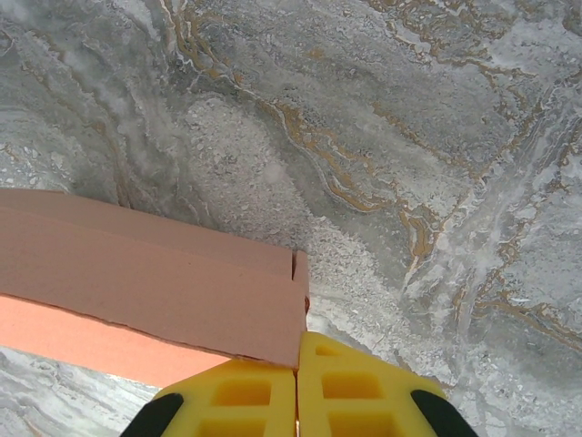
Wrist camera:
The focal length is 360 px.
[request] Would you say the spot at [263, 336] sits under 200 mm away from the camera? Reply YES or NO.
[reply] YES
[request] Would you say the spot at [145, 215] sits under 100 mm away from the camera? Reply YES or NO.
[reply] NO
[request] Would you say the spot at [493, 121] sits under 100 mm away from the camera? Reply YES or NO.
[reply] NO
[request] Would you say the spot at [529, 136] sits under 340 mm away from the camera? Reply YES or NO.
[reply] YES
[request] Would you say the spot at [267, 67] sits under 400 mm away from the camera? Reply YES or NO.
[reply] YES
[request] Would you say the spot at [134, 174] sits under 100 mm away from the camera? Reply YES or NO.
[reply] NO
